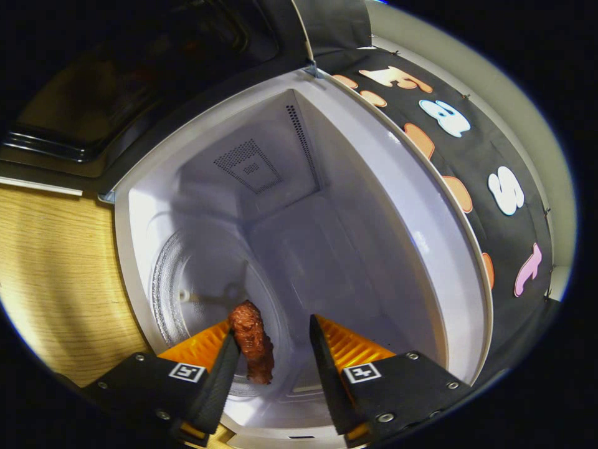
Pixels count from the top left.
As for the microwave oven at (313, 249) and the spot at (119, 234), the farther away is the microwave oven at (313, 249).
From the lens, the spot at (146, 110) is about 7.9 cm away.
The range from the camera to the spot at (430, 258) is 7.4 cm.
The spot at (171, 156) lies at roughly 11.8 cm from the camera.
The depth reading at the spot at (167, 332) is 9.7 cm.
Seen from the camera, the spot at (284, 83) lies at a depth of 11.0 cm.
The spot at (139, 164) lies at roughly 11.5 cm from the camera.
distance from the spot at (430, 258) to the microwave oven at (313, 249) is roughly 25.6 cm
